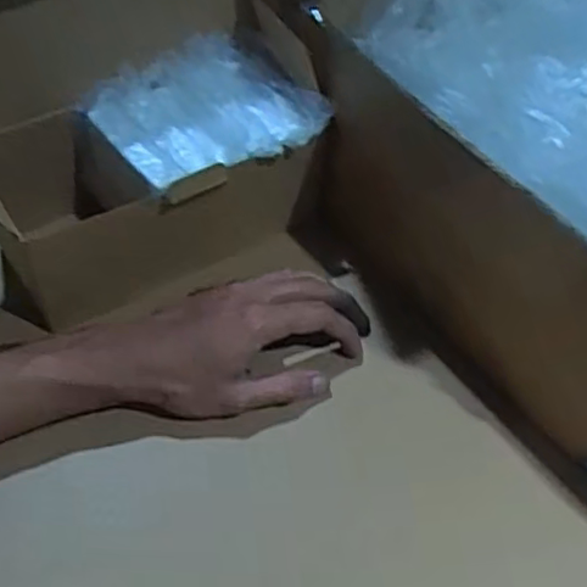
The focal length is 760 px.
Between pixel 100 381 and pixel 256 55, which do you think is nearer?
pixel 100 381

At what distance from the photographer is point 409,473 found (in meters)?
0.462

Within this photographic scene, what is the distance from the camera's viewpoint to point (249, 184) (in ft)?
1.609

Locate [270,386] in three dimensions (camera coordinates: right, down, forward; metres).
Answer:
(-0.014, 0.058, 0.468)

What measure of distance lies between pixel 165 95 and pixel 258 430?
8.85 inches

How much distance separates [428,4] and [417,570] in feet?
1.151

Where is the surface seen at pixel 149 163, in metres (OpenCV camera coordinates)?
(-0.089, -0.080, 0.469)

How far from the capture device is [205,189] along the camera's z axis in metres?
0.463

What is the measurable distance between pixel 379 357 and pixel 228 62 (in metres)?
0.219

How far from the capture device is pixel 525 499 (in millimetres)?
455

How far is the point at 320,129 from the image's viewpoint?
489mm

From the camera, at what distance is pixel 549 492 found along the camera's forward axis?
1.511ft

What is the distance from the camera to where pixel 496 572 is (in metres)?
0.429

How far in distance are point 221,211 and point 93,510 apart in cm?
19.8

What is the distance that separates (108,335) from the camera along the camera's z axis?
45.5cm

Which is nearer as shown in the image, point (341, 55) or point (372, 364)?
point (341, 55)

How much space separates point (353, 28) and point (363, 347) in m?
0.206

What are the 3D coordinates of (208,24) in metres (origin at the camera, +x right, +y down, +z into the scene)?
(-0.054, -0.171, 0.489)

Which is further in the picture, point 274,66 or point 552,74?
point 274,66

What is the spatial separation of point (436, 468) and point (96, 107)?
1.025 feet

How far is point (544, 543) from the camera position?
0.439 m
